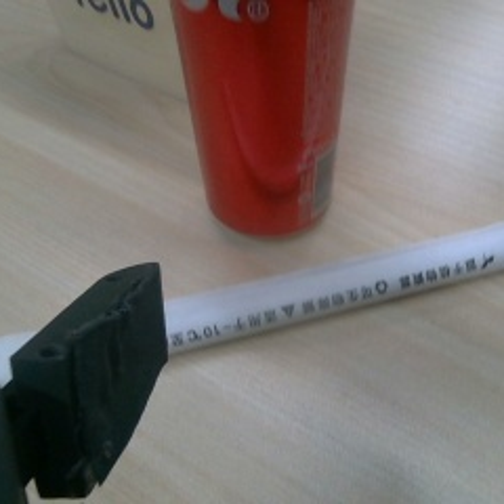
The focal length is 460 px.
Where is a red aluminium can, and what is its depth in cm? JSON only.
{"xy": [263, 47], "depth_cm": 12.8}
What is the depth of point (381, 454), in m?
0.147
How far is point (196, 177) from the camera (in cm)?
22.0
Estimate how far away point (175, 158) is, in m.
0.227
